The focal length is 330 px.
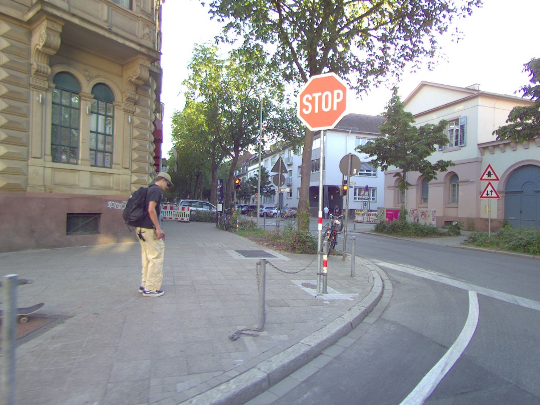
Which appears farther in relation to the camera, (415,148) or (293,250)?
(415,148)

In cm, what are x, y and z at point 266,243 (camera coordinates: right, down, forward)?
(-11, 119, 1003)

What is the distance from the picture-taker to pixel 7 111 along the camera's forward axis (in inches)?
290

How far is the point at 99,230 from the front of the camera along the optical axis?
9.01m

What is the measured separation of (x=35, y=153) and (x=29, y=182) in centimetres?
69

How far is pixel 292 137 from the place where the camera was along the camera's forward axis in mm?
25136

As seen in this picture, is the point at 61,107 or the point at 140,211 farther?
the point at 61,107

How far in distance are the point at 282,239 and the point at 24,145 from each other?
7.17 m

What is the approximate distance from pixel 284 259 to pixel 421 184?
22.4 m

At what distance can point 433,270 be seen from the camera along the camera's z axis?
7.61 meters

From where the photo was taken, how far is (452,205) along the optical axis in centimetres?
2360

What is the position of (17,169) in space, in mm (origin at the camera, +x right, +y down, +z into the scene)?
(-5764, -711, 7500)

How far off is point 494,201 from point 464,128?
199 inches

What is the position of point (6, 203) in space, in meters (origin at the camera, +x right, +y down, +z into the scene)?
(-5.85, 0.01, 7.29)

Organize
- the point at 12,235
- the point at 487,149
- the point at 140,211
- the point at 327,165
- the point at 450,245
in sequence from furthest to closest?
1. the point at 327,165
2. the point at 487,149
3. the point at 450,245
4. the point at 12,235
5. the point at 140,211

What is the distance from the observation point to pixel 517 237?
42.4 ft

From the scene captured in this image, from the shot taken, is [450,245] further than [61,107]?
Yes

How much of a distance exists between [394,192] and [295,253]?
23298mm

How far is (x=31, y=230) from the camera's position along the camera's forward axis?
7.68 m

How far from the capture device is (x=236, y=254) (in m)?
7.75

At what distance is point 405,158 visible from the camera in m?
19.1

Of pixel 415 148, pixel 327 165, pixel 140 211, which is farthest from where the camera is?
pixel 327 165

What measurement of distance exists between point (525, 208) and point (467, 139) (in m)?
5.51
